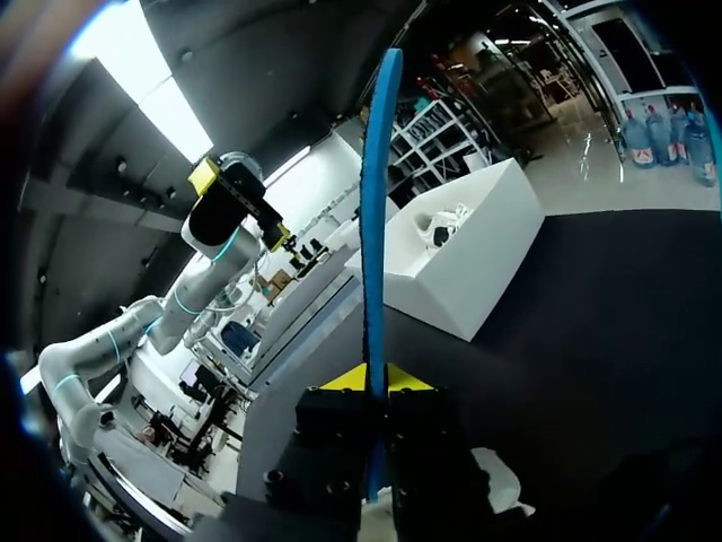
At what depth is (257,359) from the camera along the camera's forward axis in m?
1.24

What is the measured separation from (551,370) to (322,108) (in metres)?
5.50

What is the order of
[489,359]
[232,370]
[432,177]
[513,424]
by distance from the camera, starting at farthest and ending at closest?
[432,177]
[232,370]
[489,359]
[513,424]

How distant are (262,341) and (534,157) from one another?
3886 millimetres

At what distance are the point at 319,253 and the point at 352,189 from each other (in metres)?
1.29

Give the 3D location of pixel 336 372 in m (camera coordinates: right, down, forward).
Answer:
(-0.098, 0.223, 0.527)

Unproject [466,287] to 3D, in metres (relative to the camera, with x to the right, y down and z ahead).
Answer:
(0.119, 0.013, 0.304)

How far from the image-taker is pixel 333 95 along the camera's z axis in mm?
3588

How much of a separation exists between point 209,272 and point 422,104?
3.35 m

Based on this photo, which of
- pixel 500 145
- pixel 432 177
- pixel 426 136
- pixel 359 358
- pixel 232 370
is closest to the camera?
pixel 359 358

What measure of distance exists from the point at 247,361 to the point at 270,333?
744 millimetres

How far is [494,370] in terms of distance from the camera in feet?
0.84

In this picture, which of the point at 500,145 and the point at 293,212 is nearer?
the point at 500,145

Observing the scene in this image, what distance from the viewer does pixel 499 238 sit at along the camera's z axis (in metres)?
0.32

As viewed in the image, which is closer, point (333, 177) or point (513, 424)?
point (513, 424)

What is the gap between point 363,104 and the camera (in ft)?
12.66

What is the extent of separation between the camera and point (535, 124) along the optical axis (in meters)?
3.37

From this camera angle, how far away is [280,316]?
69.38 inches

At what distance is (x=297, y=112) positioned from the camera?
373.9 centimetres

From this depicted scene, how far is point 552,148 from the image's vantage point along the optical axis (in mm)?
2352

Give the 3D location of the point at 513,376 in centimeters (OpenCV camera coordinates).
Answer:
(15.9, 11.6, 22.8)

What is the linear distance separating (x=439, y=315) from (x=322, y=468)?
0.979 feet

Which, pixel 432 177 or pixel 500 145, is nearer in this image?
pixel 500 145
